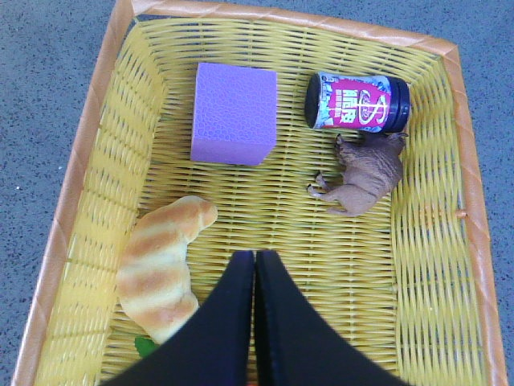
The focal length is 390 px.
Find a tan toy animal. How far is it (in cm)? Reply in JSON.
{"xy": [373, 172], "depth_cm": 32.2}
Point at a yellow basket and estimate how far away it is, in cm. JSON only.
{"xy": [397, 277], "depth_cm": 32.5}
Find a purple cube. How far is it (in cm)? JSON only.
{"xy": [234, 118], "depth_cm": 28.7}
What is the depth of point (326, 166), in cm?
35.0
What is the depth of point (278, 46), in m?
0.333
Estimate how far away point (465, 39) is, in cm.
42.3
